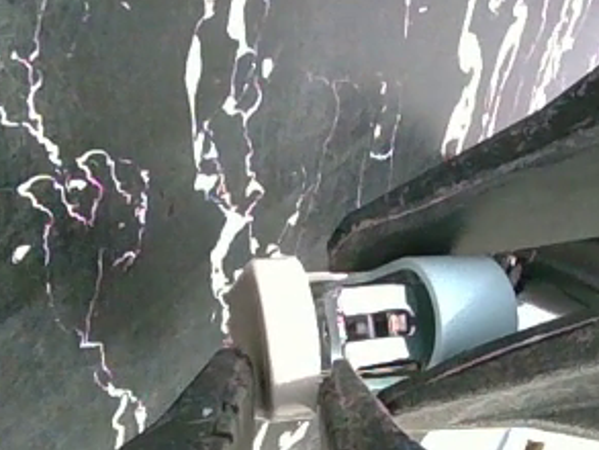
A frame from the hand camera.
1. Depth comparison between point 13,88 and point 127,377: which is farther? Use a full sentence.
In terms of distance to the camera, between point 13,88 and point 127,377 the larger belongs to point 127,377.
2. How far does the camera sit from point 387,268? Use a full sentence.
The depth at point 387,268 is 14.8 centimetres.
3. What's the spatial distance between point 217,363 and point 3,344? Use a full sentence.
distance from point 217,363 to point 3,344 is roughly 4.2 centimetres
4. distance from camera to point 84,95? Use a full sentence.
Point 84,95 has a depth from the camera of 14.7 centimetres.
